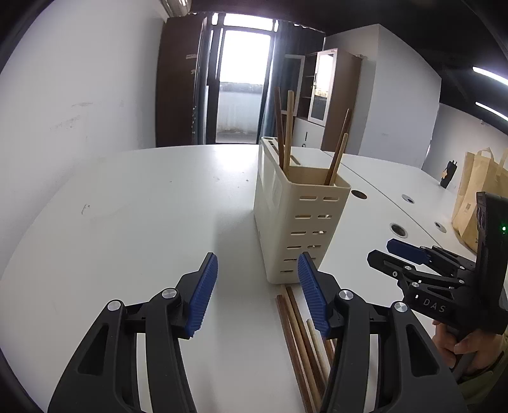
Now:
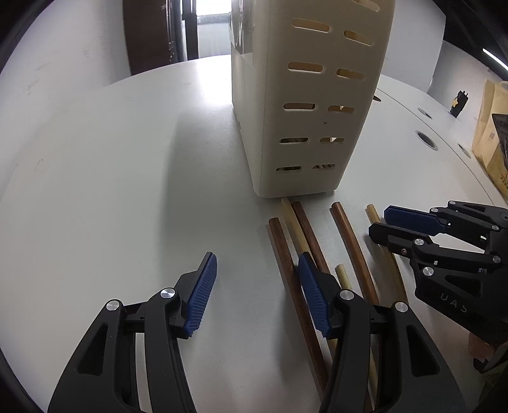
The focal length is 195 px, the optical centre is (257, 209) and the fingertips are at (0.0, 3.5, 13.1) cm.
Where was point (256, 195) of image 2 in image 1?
[268, 281]
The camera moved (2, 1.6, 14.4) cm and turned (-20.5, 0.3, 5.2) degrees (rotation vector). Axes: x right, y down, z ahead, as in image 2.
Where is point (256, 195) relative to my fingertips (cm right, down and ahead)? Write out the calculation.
In image 1: (268, 281)
Lens distortion: too large to triangulate
Depth by eye ≈ 16.7 cm
Right of the camera = (x - centre x) × depth / focal length = (256 - 257) × 16.7 / 195 = -0.1 cm
Down from the camera = (y - centre y) × depth / focal length = (195 - 209) × 16.7 / 195 = -1.2 cm
Offset = (right, down, depth) - fingertips = (-0.1, -1.2, 16.7) - (0.0, 3.5, 13.1) = (-0.1, -4.7, 3.6) cm
Between the fingers? no
